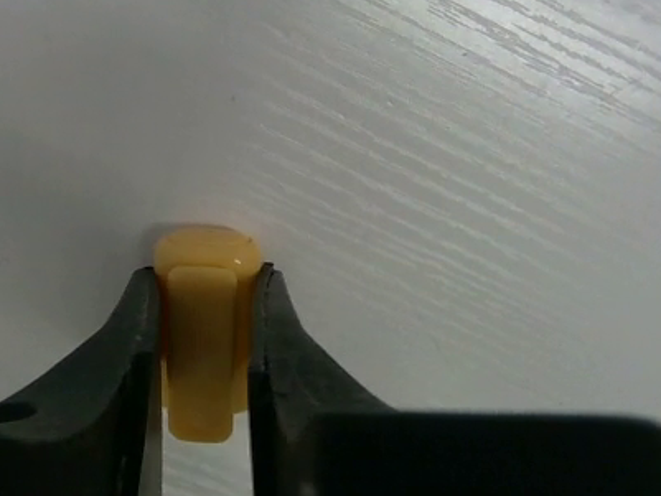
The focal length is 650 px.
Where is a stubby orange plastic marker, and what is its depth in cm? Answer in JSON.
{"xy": [206, 266], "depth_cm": 13.3}
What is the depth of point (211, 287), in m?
0.132
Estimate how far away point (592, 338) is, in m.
0.157
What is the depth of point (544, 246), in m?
0.152
